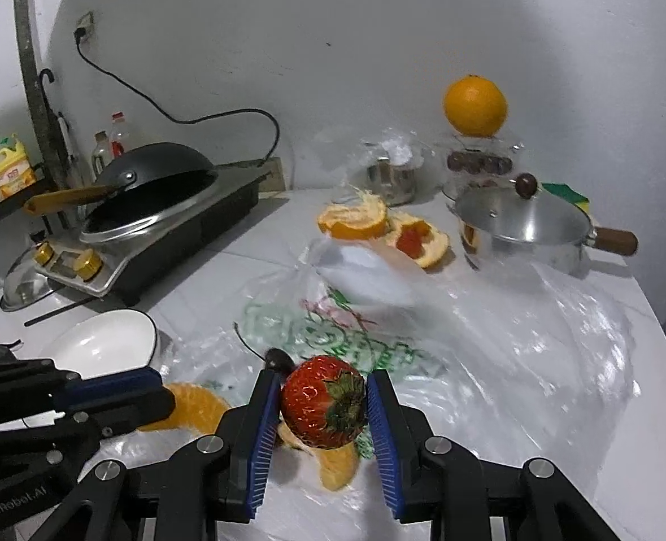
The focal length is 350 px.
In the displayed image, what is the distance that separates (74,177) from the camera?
0.91m

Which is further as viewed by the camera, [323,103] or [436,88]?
[323,103]

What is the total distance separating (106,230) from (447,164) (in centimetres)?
53.2

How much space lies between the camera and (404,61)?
53.6 centimetres

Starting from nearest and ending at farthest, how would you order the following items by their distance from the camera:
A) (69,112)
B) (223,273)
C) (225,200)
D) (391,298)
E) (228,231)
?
1. (391,298)
2. (223,273)
3. (225,200)
4. (228,231)
5. (69,112)

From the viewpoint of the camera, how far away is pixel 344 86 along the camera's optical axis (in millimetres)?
596

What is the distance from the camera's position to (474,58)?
0.49 metres

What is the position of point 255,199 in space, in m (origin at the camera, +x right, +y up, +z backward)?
(-0.144, 0.133, -0.627)

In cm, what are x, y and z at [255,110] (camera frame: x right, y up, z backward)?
(-15.9, 33.7, -66.3)

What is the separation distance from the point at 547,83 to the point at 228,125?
2.170ft

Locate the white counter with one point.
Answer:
[226,278]

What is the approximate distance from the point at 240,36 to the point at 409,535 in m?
0.81

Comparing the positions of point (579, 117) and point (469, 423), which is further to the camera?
point (579, 117)

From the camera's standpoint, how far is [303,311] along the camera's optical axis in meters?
0.29

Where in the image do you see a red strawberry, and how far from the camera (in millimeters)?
(321, 405), 105 millimeters

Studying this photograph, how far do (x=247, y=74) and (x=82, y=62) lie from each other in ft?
2.11

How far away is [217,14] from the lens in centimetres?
57.5

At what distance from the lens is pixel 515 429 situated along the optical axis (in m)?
0.20

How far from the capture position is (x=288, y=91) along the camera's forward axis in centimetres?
63.5
